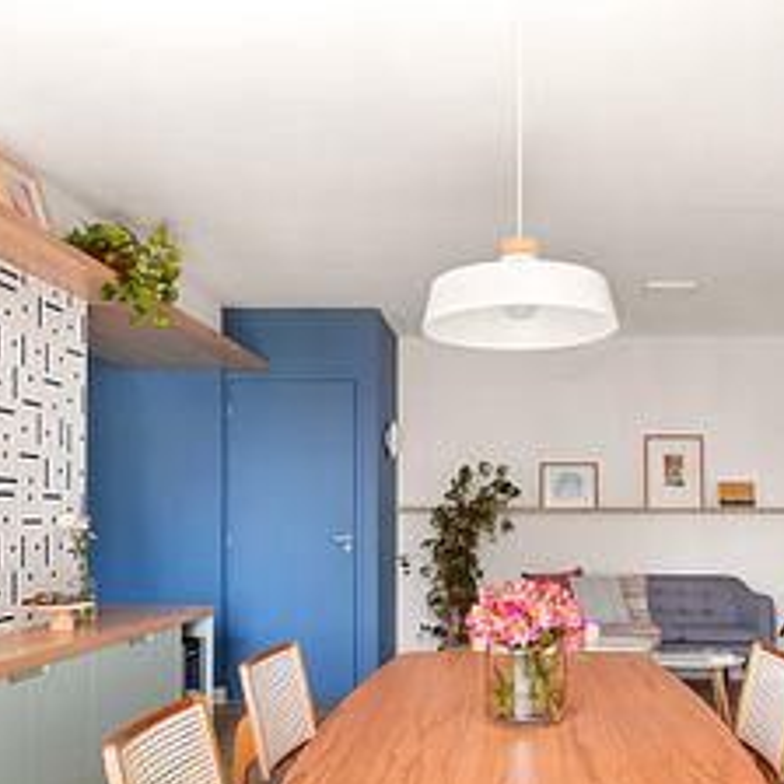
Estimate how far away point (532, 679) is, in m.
2.014
